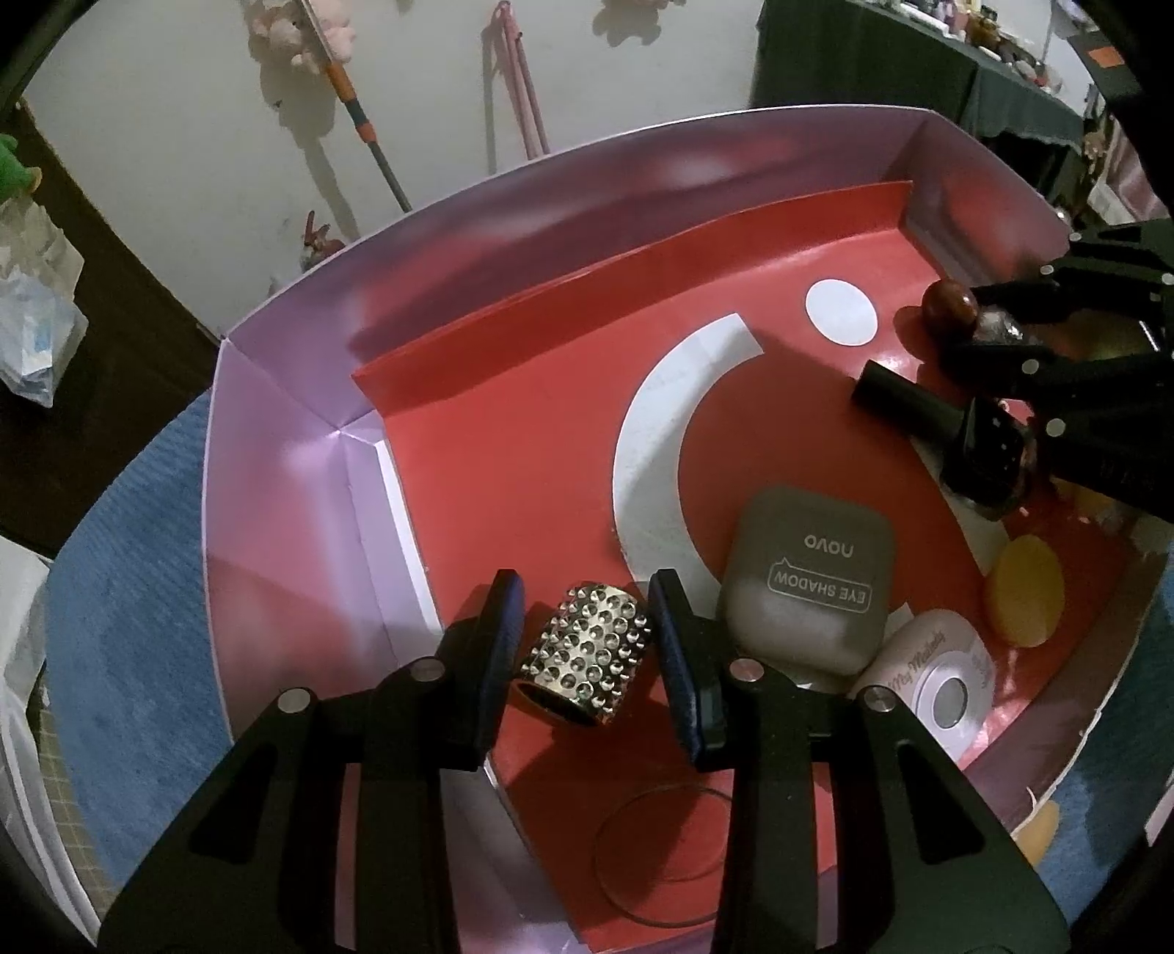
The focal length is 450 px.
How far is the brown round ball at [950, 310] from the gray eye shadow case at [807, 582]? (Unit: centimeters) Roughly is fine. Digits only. 13
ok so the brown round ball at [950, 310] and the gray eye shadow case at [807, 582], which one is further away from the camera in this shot brown round ball
